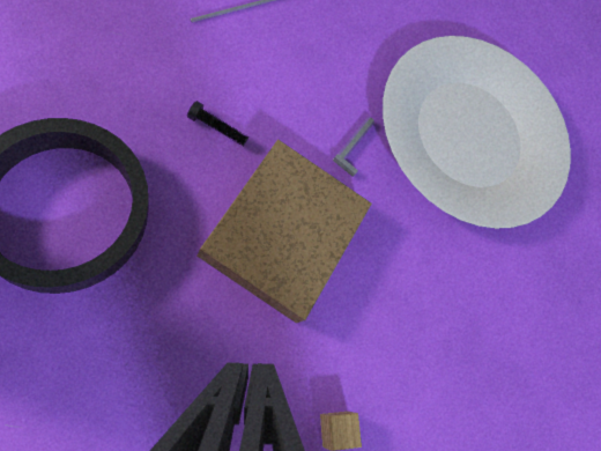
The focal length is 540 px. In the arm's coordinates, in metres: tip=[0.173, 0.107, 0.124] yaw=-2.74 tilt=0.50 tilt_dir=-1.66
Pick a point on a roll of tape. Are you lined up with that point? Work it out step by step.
Roll of tape: pixel (23, 148)
Going straight down, the gripper lands at: (192, 371)
Gap right in the image ≈ -0.103 m
Gap up in the image ≈ 0.112 m
Image right, in the arm's axes = (cos(yaw), sin(yaw)) = (cos(-2.74), sin(-2.74)) = (-0.920, -0.391)
Image up, in the arm's axes = (-sin(yaw), cos(yaw)) = (0.391, -0.920)
Move = gap right * image right + gap up * image up = -0.103 * (-0.920, -0.391) + 0.112 * (0.391, -0.920) = (0.139, -0.063) m
Goal = tip + move = (0.173, 0.107) + (0.139, -0.063) = (0.312, 0.044) m
Length of the move = sqrt(0.139^2 + (-0.063)^2) = 0.153 m
Lined up (within 0.02 m)? 0.153 >= 0.02, so no
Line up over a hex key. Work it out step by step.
Hex key: pixel (350, 147)
Going straight down, the gripper lands at: (192, 371)
Gap right in the image ≈ 0.091 m
Gap up in the image ≈ 0.143 m
Image right, in the arm's axes = (cos(yaw), sin(yaw)) = (cos(-2.74), sin(-2.74)) = (-0.920, -0.391)
Image up, in the arm's axes = (-sin(yaw), cos(yaw)) = (0.391, -0.920)
Move = gap right * image right + gap up * image up = 0.091 * (-0.920, -0.391) + 0.143 * (0.391, -0.920) = (-0.028, -0.167) m
Goal = tip + move = (0.173, 0.107) + (-0.028, -0.167) = (0.145, -0.060) m
Length of the move = sqrt((-0.028)^2 + (-0.167)^2) = 0.169 m
Lined up before moving (within 0.02 m)? 0.169 >= 0.02, so no
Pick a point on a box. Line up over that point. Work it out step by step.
Box: pixel (286, 231)
Going straight down, the gripper lands at: (192, 371)
Gap right in the image ≈ 0.045 m
Gap up in the image ≈ 0.077 m
Image right, in the arm's axes = (cos(yaw), sin(yaw)) = (cos(-2.74), sin(-2.74)) = (-0.920, -0.391)
Image up, in the arm's axes = (-sin(yaw), cos(yaw)) = (0.391, -0.920)
Move = gap right * image right + gap up * image up = 0.045 * (-0.920, -0.391) + 0.077 * (0.391, -0.920) = (-0.011, -0.088) m
Goal = tip + move = (0.173, 0.107) + (-0.011, -0.088) = (0.162, 0.019) m
Length of the move = sqrt((-0.011)^2 + (-0.088)^2) = 0.089 m
Lined up before moving (within 0.02 m)? 0.089 >= 0.02, so no
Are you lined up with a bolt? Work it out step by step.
Bolt: pixel (215, 123)
Going straight down, the gripper lands at: (192, 371)
Gap right in the image ≈ 0.000 m
Gap up in the image ≈ 0.146 m
Image right, in the arm's axes = (cos(yaw), sin(yaw)) = (cos(-2.74), sin(-2.74)) = (-0.920, -0.391)
Image up, in the arm's axes = (-sin(yaw), cos(yaw)) = (0.391, -0.920)
Move = gap right * image right + gap up * image up = 0.000 * (-0.920, -0.391) + 0.146 * (0.391, -0.920) = (0.057, -0.134) m
Goal = tip + move = (0.173, 0.107) + (0.057, -0.134) = (0.230, -0.027) m
Length of the move = sqrt(0.057^2 + (-0.134)^2) = 0.146 m
Lined up (within 0.02 m)? 0.146 >= 0.02, so no
